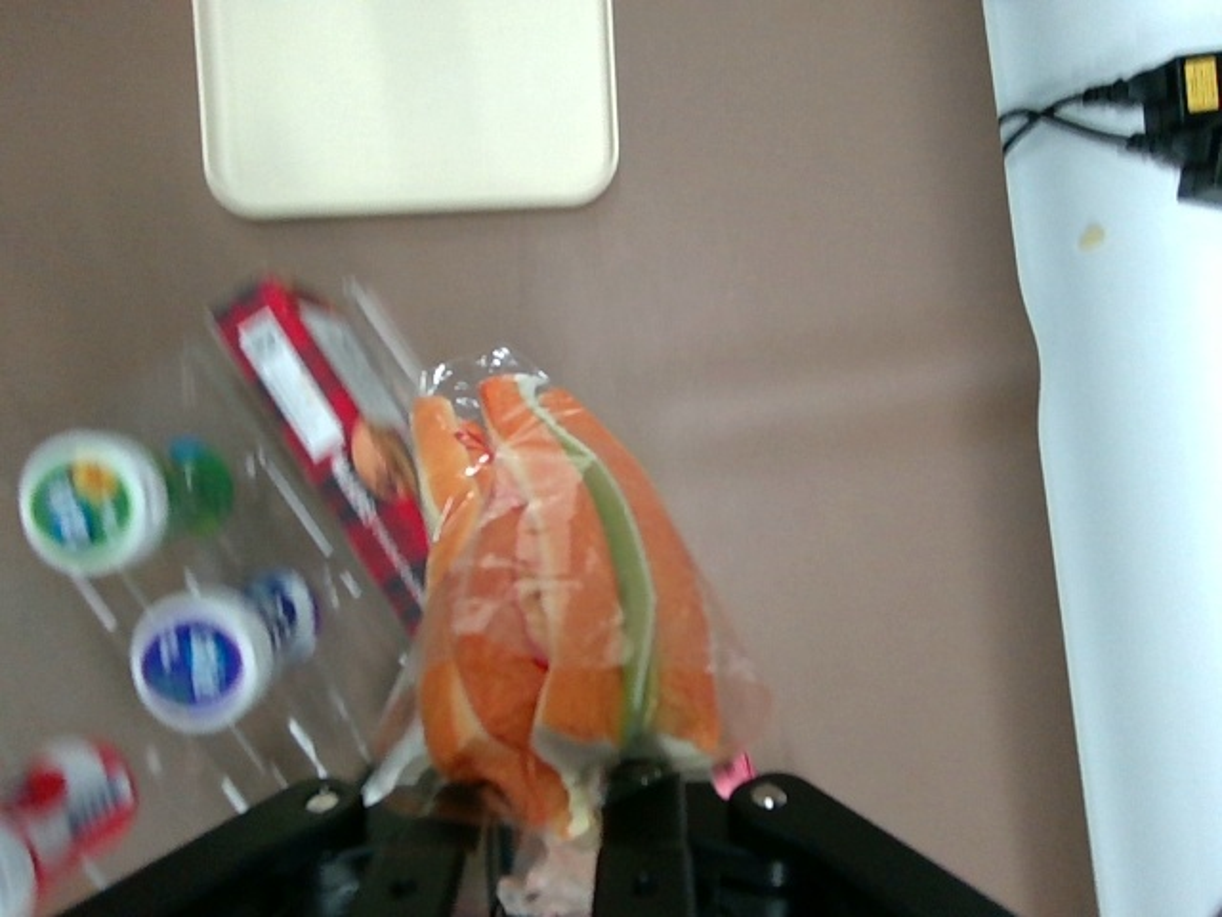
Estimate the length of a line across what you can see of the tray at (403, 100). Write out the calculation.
Physical span ≈ 27.2 cm
Edge pixels: (199, 109), (617, 109)
Apparent span = 617 - 199 = 418 px
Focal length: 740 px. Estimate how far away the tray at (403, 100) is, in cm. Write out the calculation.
Depth = focal length · physical span / apparent span = 740 · 27.2 / 418 = 48.2 cm
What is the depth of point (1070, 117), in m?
0.496
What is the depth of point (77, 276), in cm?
47.5
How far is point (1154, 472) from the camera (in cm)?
50.9
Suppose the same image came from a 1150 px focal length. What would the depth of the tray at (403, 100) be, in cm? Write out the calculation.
Depth = focal length · physical span / apparent span = 1150 · 27.2 / 418 = 74.8 cm
